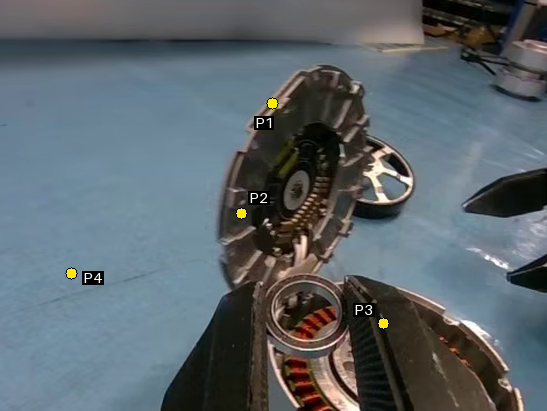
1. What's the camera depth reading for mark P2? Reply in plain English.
Somewhere near 145 millimetres.
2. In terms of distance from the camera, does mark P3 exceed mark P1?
no
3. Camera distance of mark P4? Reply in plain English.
Estimated at 221 millimetres.
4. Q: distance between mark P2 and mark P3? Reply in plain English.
They're about 73 millimetres apart.
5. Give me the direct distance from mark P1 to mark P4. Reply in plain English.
That's roughly 143 millimetres.
